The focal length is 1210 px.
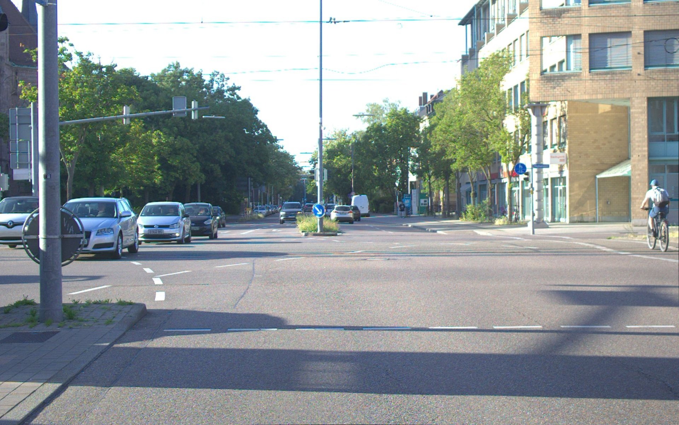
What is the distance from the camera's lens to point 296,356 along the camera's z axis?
1098cm

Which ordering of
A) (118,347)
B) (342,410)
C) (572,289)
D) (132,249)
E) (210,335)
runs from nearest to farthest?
(342,410) < (118,347) < (210,335) < (572,289) < (132,249)

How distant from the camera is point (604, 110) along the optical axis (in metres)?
75.6

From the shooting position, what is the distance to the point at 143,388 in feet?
30.3

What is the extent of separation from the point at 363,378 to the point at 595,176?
67919 millimetres

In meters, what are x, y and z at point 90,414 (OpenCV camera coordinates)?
(-1.69, 1.40, 8.30)

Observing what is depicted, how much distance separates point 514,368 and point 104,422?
3705 millimetres

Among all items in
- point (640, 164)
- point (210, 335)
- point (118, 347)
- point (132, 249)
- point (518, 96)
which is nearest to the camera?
point (118, 347)

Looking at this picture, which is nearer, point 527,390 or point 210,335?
point 527,390

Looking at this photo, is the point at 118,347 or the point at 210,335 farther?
the point at 210,335

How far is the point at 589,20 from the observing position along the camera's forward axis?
65.2 metres

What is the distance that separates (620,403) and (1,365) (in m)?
5.23

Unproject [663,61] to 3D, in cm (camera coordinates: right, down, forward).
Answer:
(1724, -769, 6400)

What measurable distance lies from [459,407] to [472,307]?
21.2ft

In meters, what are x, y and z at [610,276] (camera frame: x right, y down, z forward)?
(4.50, 1.11, 19.98)

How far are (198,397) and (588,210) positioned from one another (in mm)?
68900

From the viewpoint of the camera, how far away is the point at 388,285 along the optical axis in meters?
18.5

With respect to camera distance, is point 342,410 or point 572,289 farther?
point 572,289

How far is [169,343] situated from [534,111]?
66.9m

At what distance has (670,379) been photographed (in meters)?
9.65

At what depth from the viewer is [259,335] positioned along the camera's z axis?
40.9 feet

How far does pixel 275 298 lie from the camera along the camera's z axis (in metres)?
16.6

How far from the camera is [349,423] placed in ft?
25.9
